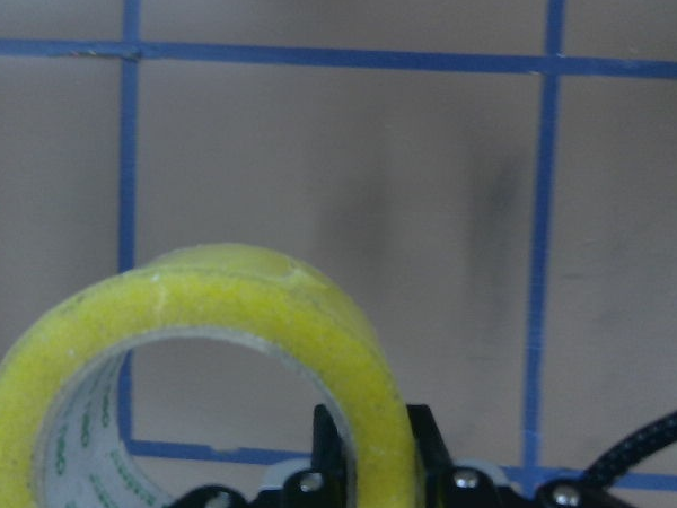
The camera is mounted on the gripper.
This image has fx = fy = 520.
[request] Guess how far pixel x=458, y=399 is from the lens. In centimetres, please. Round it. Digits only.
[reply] 31
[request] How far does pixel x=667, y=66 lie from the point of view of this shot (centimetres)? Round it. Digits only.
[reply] 29
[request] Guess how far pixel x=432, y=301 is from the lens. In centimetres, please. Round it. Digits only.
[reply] 31
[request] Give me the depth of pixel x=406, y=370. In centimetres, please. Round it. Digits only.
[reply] 31
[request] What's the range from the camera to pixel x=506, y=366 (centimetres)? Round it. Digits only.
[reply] 31
